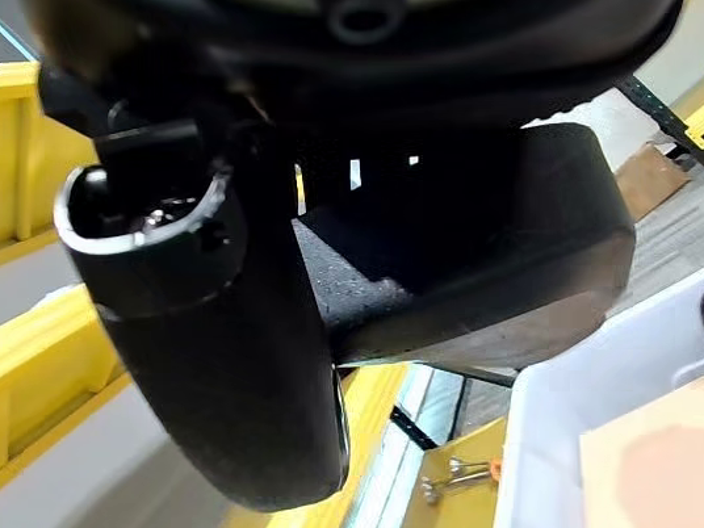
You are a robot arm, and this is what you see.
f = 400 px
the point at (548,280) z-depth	0.078m
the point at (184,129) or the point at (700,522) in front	the point at (184,129)
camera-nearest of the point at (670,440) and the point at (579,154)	the point at (579,154)
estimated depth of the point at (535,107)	0.063m
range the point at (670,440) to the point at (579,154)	0.492m
